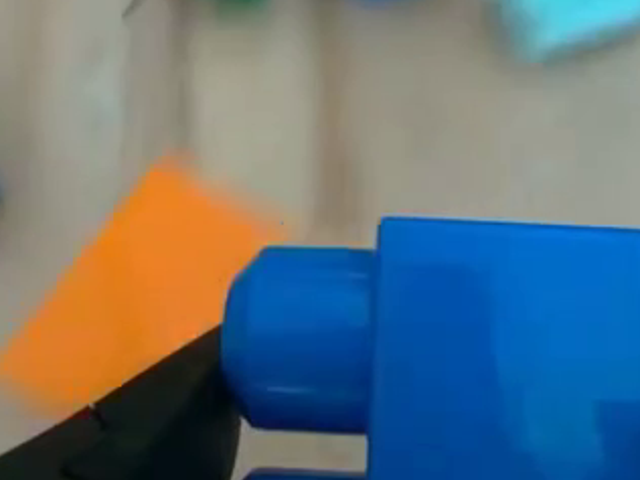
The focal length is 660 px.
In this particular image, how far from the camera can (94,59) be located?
0.681 ft

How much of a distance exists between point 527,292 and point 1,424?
0.14 meters

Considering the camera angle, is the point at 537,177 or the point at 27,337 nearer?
the point at 27,337

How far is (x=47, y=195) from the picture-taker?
191 millimetres

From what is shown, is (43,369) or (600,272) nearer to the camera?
(600,272)

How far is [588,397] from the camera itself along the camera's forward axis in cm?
7.9

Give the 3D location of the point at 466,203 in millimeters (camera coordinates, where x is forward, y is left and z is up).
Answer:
(206, -47, 12)

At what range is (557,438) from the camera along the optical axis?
0.256ft

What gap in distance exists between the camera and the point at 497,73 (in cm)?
22.5

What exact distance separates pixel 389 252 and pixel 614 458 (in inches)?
1.46

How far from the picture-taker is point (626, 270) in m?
0.08

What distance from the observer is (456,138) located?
0.21 metres

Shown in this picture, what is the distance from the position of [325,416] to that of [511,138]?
156mm

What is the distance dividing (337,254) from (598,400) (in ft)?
0.13

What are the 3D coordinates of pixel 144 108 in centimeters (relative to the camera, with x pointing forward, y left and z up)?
(20.4, 5.4, 4.1)

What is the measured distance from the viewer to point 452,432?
0.08 m

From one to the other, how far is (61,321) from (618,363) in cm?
11.7

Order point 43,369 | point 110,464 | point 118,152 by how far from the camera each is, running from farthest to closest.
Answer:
point 118,152 → point 43,369 → point 110,464

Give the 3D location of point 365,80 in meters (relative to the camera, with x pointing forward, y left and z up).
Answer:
(0.218, -0.015, 0.053)

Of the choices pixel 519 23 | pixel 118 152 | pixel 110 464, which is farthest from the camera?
pixel 519 23

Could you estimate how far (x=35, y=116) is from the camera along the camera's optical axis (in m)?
0.20

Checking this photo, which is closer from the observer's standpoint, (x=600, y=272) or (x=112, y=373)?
(x=600, y=272)

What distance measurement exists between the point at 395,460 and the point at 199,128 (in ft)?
0.48
